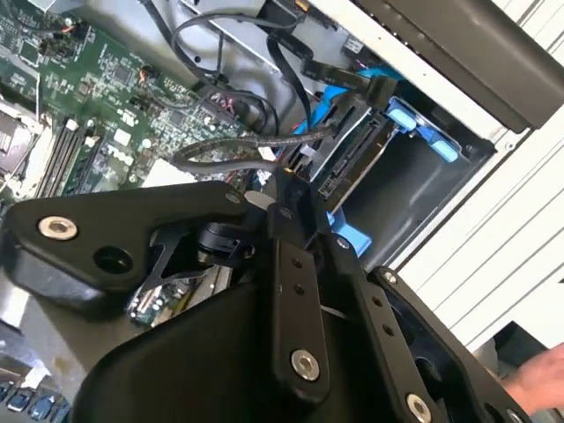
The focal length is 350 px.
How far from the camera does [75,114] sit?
1.066 ft

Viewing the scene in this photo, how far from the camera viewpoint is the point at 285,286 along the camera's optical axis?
0.272ft

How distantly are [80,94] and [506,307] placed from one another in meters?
0.530

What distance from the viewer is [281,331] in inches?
2.75

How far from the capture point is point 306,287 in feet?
0.284

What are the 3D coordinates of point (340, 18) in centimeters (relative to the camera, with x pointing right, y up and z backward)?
(2.7, 8.7, -15.8)

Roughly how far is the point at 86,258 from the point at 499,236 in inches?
16.81

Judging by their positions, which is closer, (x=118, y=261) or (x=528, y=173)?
(x=118, y=261)

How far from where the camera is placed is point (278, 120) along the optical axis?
1.089 feet

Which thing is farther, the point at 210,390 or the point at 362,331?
the point at 362,331

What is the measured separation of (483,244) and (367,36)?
322 mm

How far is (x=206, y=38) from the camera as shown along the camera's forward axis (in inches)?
12.05

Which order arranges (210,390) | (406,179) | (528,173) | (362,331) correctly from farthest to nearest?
(528,173) → (406,179) → (362,331) → (210,390)

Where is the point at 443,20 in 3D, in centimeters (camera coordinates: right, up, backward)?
(7.4, 8.6, -15.7)

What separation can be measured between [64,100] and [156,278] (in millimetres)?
306

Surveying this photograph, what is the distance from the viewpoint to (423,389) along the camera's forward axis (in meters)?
0.073

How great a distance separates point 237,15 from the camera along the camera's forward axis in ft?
0.713

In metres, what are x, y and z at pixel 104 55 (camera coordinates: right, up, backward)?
(-0.156, 0.136, -0.305)

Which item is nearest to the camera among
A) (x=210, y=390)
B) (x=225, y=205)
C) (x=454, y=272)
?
(x=210, y=390)

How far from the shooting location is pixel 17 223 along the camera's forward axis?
6.5 centimetres

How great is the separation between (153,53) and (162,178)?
114 mm

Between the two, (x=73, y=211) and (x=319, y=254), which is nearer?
(x=73, y=211)
